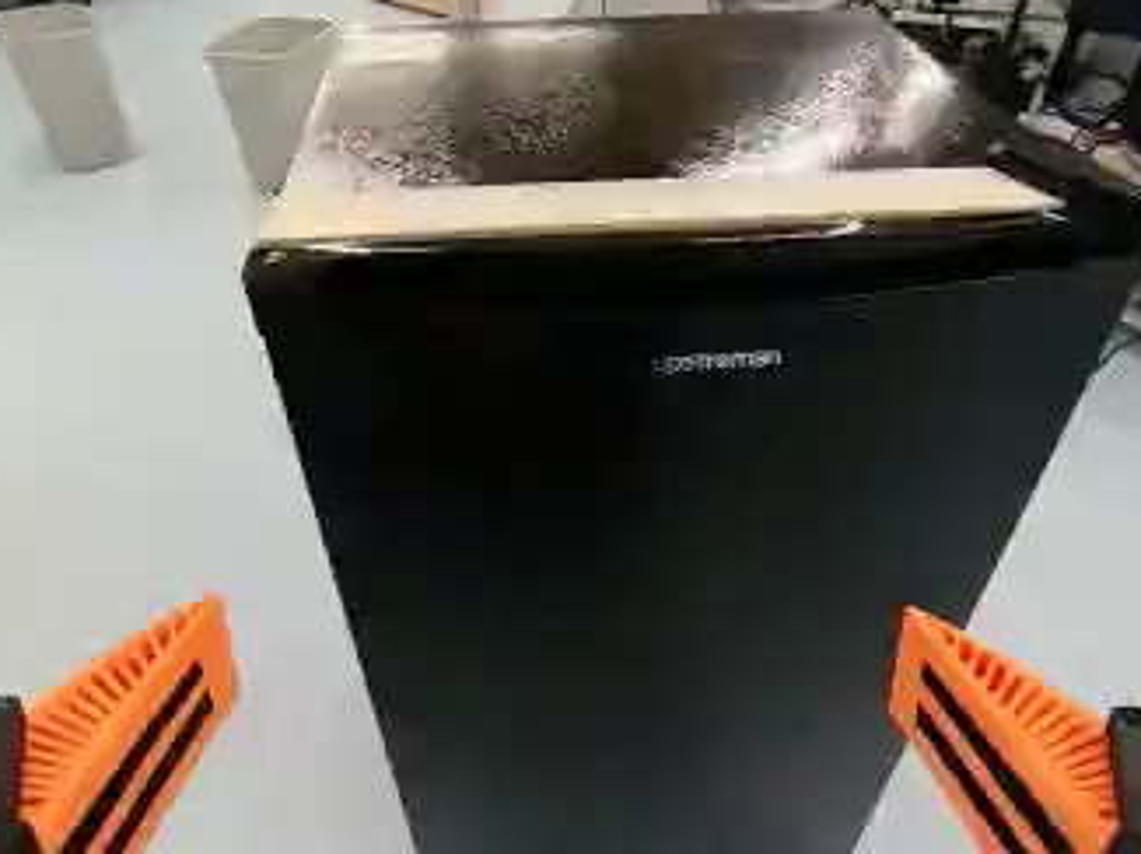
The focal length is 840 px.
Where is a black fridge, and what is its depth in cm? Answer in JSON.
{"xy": [645, 512], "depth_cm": 52.5}
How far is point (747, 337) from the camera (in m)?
0.444
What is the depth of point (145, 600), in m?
1.260
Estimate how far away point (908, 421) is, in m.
0.496
